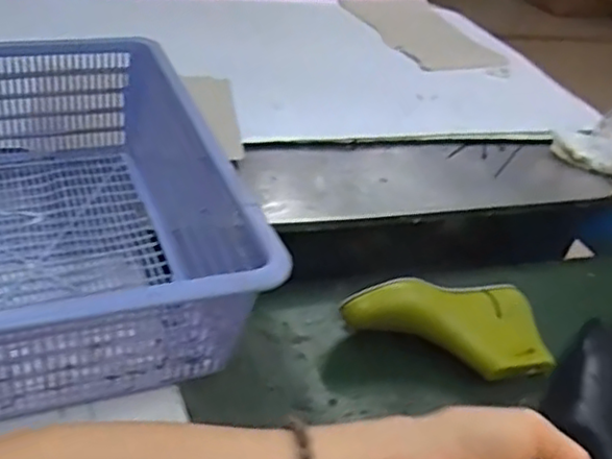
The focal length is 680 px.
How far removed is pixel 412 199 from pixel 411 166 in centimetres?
8.9

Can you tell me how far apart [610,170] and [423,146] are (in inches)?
11.90

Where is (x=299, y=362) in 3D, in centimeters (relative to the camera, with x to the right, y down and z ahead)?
(-0.7, 14.3, 73.6)

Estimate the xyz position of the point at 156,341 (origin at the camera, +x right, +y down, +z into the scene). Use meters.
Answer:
(-0.121, 0.091, 0.545)

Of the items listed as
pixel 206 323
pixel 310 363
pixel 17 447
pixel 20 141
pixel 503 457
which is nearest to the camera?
pixel 17 447

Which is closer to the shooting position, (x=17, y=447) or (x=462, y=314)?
(x=17, y=447)

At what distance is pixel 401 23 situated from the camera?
4.841 feet

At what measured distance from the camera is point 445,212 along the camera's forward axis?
3.189 ft

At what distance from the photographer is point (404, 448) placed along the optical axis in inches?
15.55

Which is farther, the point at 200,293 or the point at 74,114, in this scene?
the point at 74,114

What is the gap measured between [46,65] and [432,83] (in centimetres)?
77.9

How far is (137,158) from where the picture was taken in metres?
0.921

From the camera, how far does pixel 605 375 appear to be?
0.447 m

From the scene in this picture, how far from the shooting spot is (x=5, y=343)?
474 mm

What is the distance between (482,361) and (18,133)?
0.620 meters

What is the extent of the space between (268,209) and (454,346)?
29.7 cm

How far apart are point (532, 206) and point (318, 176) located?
32.8 centimetres

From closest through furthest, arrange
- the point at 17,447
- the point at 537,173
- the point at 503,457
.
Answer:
1. the point at 17,447
2. the point at 503,457
3. the point at 537,173

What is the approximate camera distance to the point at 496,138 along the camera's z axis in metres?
1.196

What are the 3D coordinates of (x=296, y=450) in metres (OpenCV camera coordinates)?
(-0.005, 0.121, 0.375)

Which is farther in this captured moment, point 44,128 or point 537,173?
point 537,173

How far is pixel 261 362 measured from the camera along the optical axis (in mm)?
751

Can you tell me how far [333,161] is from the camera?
3.418ft
